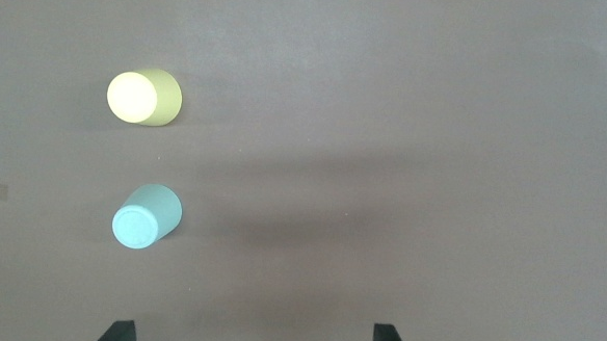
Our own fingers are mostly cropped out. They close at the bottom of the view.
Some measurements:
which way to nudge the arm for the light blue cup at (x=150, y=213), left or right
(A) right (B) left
B
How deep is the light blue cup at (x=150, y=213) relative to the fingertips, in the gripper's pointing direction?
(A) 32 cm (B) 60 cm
A
